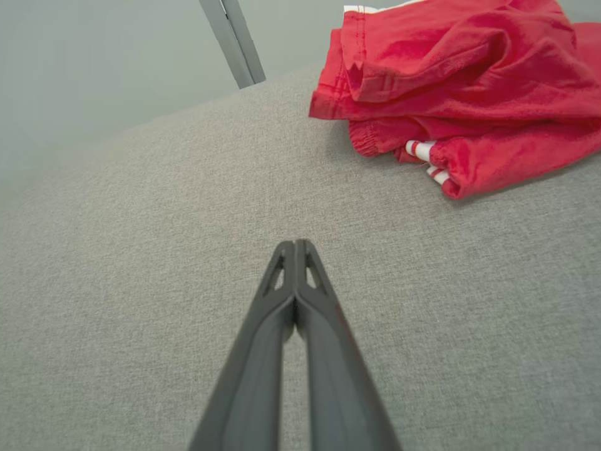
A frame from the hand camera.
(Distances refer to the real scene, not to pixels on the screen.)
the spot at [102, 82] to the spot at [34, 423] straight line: 725 mm.
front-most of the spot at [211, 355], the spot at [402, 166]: The spot at [211, 355].
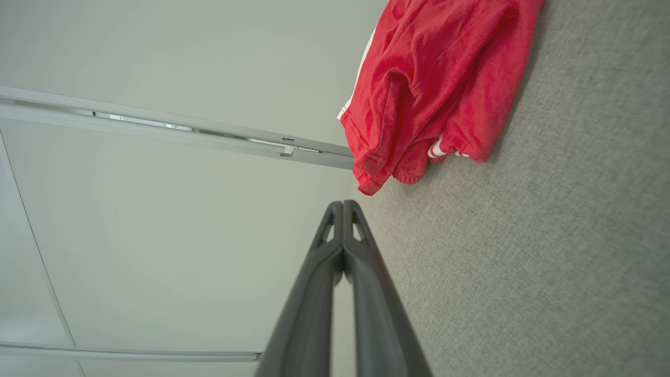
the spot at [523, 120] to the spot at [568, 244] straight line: 68 mm.
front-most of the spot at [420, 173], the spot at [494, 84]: The spot at [494, 84].
